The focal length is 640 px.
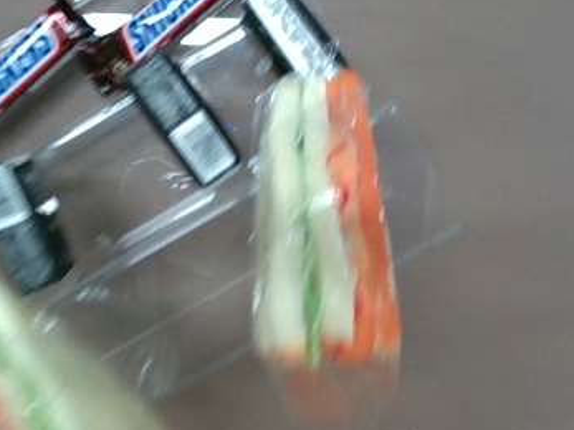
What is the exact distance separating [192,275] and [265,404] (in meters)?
0.119

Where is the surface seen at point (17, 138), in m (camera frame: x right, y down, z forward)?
(-0.201, -0.057, 0.461)

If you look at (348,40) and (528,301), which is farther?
(528,301)

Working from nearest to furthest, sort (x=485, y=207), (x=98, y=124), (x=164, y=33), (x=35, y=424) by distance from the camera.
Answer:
1. (x=35, y=424)
2. (x=164, y=33)
3. (x=98, y=124)
4. (x=485, y=207)

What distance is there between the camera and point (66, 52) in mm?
420

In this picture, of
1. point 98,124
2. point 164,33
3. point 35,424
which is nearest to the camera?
point 35,424

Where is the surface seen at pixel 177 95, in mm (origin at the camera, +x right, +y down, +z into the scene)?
(-57, -62, 330)

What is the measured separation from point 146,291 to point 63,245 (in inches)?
5.21

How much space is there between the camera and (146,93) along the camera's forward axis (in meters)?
0.328

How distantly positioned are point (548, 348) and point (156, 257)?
1.032 ft

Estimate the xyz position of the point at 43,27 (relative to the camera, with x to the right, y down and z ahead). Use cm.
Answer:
(-16.0, -12.3, 40.9)

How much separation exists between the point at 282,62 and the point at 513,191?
244 mm

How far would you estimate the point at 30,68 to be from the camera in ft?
1.353

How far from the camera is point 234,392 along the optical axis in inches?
19.68

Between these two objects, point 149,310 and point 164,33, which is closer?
point 164,33

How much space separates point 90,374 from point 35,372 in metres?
0.032

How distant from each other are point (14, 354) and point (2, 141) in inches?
9.02

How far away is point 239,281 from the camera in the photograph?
1.602 ft

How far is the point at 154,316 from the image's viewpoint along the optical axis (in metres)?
0.487

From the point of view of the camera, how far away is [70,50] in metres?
0.420

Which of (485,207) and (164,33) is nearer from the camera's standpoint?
(164,33)

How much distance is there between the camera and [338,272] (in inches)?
10.02

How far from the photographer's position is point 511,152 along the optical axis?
0.491 metres
